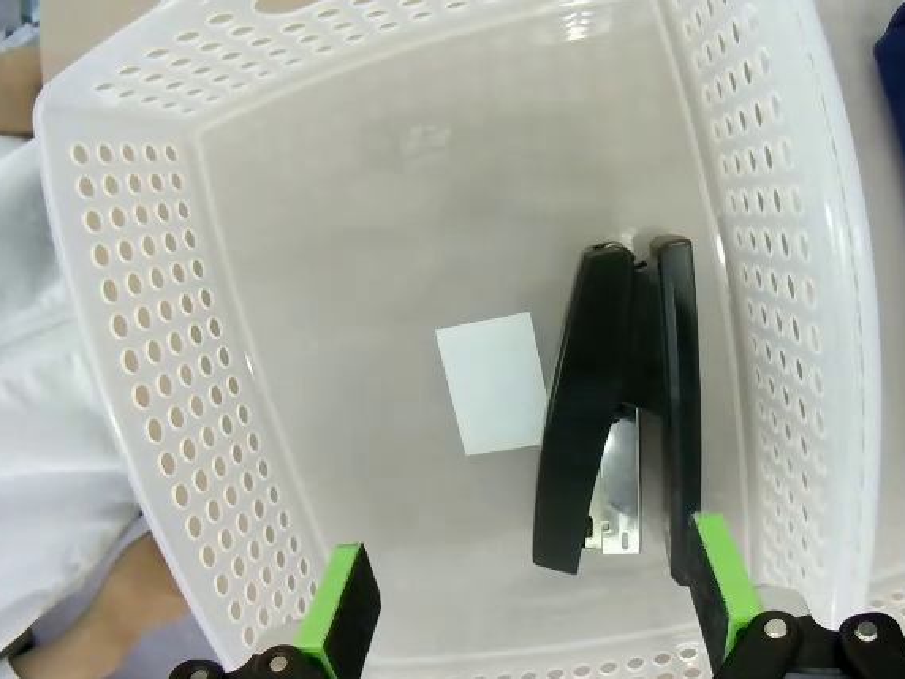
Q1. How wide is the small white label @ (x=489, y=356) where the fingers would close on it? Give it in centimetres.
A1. 3.5 centimetres

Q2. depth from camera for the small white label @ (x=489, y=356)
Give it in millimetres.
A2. 208 millimetres

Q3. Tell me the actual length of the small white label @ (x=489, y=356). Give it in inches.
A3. 1.9 inches

